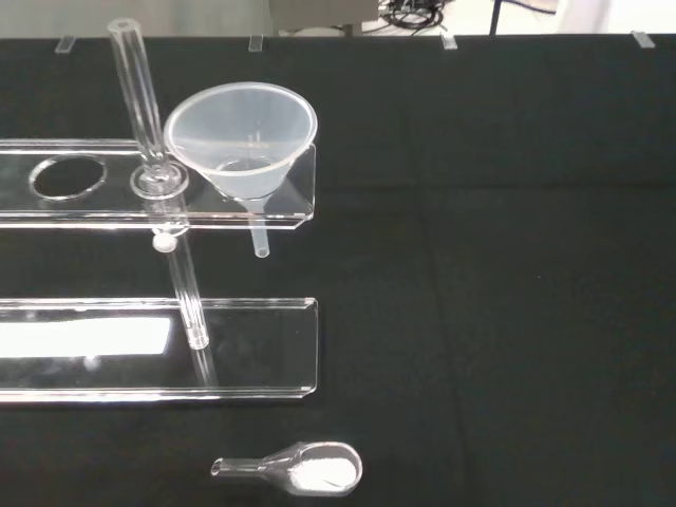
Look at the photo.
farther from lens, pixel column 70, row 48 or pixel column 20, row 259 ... Pixel column 70, row 48
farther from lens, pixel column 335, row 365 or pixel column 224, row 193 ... Pixel column 335, row 365
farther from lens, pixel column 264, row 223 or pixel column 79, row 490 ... Pixel column 79, row 490
